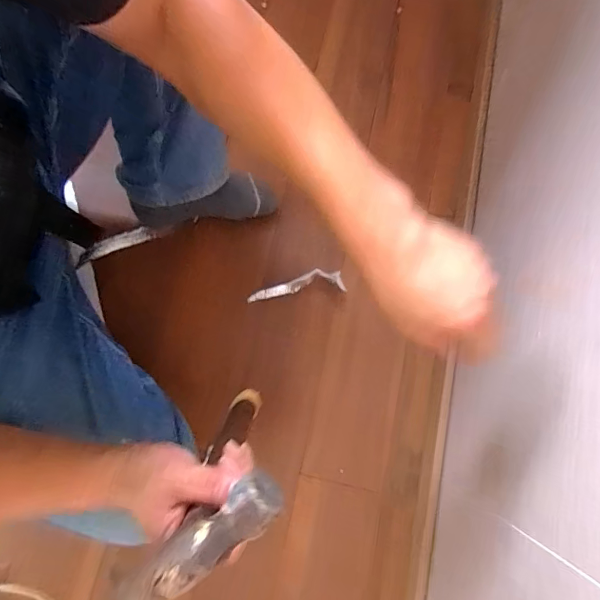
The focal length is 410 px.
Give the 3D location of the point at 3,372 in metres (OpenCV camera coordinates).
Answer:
(-0.308, 0.075, 0.430)

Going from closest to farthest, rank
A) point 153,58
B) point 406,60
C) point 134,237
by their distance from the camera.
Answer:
point 153,58 < point 134,237 < point 406,60

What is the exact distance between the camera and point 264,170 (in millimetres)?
697

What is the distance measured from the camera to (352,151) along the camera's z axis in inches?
11.90

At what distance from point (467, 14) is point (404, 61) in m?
0.142

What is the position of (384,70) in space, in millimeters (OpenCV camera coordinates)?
(181, -490, 852)

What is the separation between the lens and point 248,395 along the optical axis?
50.9cm

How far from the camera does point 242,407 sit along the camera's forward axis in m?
0.497

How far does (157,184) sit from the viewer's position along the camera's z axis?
577mm

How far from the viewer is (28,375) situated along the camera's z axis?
1.450ft

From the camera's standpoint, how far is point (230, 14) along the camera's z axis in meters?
0.279

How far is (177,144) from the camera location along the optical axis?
52.7 centimetres

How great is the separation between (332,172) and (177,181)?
0.351 m

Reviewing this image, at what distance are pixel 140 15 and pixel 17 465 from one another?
1.202 feet

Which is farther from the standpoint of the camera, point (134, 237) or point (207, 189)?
point (134, 237)

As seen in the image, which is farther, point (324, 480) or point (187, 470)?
point (324, 480)

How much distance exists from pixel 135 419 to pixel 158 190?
1.033ft

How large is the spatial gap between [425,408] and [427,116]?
61.9cm

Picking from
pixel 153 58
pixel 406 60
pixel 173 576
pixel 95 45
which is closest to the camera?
pixel 173 576

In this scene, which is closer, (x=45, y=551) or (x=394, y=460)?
(x=394, y=460)

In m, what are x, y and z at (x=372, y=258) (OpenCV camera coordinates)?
(0.056, -0.031, 0.310)

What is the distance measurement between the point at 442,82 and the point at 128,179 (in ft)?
2.152

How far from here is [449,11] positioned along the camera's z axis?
81.4 cm
